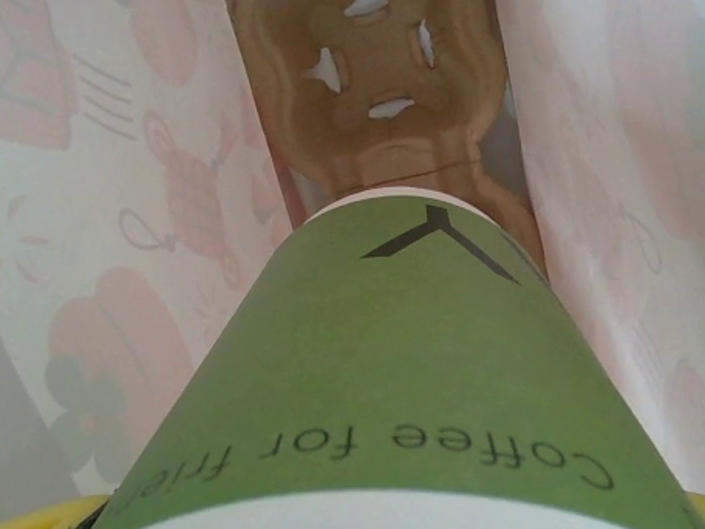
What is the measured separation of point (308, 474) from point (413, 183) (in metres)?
0.220

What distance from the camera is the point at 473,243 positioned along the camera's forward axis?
0.322 ft

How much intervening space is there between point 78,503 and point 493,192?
0.214m

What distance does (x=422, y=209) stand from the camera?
110 mm

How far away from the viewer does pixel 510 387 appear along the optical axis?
0.217ft

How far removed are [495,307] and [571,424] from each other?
22 millimetres

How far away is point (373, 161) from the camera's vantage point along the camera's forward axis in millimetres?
270

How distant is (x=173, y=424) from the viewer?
73 millimetres

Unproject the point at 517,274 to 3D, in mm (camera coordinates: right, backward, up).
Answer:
(26, -94, -2)

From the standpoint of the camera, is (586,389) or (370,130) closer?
(586,389)

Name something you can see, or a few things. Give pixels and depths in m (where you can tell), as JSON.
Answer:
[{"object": "takeout coffee cup", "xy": [401, 389], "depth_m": 0.064}, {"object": "brown pulp carrier", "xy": [371, 64]}]

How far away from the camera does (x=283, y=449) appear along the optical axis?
0.192 ft

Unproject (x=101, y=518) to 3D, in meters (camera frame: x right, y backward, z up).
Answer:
(-0.027, -0.064, -0.027)

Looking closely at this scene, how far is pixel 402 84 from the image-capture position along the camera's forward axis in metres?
0.260

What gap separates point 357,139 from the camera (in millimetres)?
269

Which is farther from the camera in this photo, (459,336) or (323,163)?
(323,163)

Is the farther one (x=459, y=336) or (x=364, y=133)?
(x=364, y=133)

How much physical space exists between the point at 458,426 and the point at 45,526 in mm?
57
